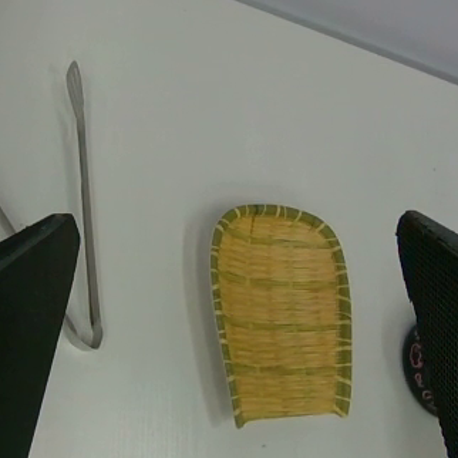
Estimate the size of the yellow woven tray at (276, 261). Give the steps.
Actual span ≈ 20.8 cm
Edges: (271, 205), (294, 416)
Span in the image = √((294 − 271)² + (416 − 205)²) = 212 px
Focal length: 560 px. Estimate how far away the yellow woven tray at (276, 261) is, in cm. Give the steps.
Distance = focal length × actual span ÷ span in the image = 560 × 20.8 ÷ 212 = 54.9 cm
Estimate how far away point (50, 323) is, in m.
0.130
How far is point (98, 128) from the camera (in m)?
0.571
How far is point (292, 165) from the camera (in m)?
0.681
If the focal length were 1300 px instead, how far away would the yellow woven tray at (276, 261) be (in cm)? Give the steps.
Distance = focal length × actual span ÷ span in the image = 1300 × 20.8 ÷ 212 = 127.5 cm
